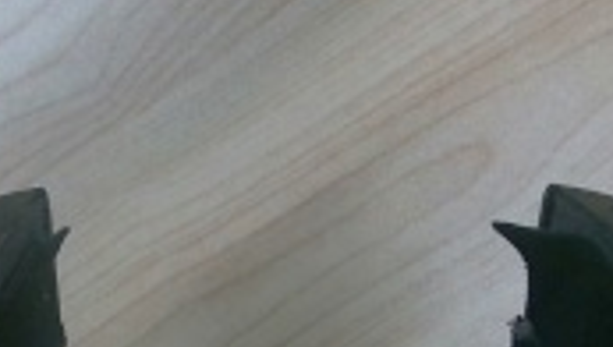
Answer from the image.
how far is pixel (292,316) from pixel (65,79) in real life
~67 mm
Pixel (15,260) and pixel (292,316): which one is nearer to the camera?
pixel (15,260)
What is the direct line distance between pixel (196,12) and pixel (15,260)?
~84 mm
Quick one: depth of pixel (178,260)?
~155 mm
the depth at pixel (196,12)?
~161 mm
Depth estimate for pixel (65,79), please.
~158 mm
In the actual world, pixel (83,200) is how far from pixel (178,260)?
~23 mm
